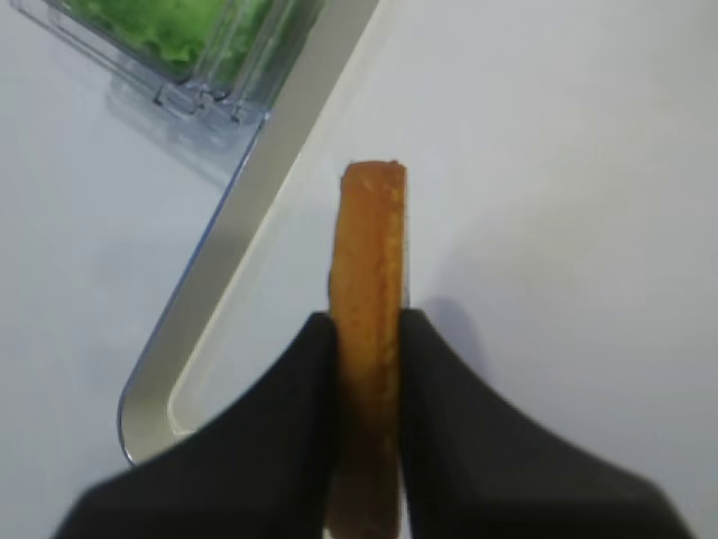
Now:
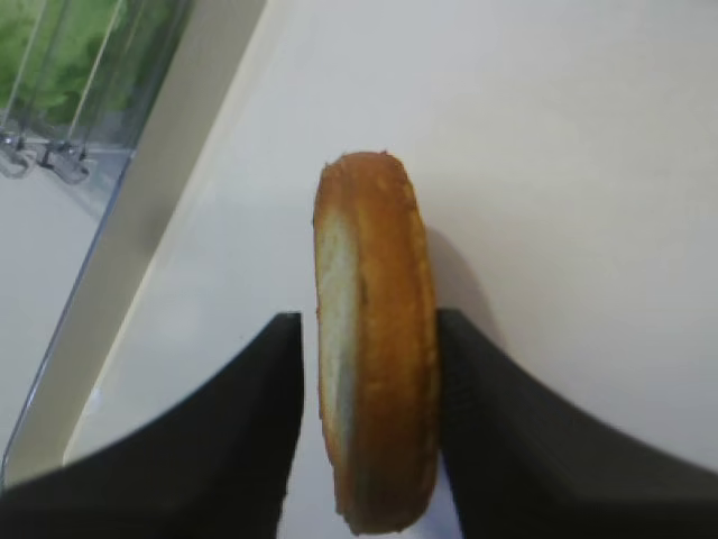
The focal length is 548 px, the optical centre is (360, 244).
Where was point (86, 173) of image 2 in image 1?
[238, 122]
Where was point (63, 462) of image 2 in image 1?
[166, 400]
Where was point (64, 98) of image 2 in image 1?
[231, 53]
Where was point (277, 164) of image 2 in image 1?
[396, 124]
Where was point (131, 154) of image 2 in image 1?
[266, 116]
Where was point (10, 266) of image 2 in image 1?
[107, 224]
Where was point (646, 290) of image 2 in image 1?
out of view
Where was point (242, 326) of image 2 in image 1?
hidden
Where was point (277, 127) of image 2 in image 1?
[397, 93]
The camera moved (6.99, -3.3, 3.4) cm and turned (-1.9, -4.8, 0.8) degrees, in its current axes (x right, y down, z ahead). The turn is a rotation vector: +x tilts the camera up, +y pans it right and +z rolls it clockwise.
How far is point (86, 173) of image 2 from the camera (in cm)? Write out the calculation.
In image 1: (238, 122)
Lens distortion: small
Without the rotation = (238, 122) rotated by (1.9, 4.8, -0.8) degrees = (283, 106)
Parallax in x = 283 - 86 = 197 px
Pixels from centre = 283 - 360 = -77 px
Depth = (focal length * move right - pixels from centre * move ahead) / parallax = (548 * 6.99 - (-77) * 3.4) / 197 = (3830.52 - (-261.8)) / 197 = 4092.32 / 197 = 20.8 cm
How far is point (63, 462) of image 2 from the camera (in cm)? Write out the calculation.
In image 1: (166, 400)
Lens distortion: small
Without the rotation = (166, 400) rotated by (1.9, 4.8, -0.8) degrees = (220, 379)
Parallax in x = 220 - 63 = 157 px
Pixels from centre = 220 - 360 = -140 px
Depth = (focal length * move right - pixels from centre * move ahead) / parallax = (548 * 6.99 - (-140) * 3.4) / 157 = (3830.52 - (-476)) / 157 = 4306.52 / 157 = 27.4 cm
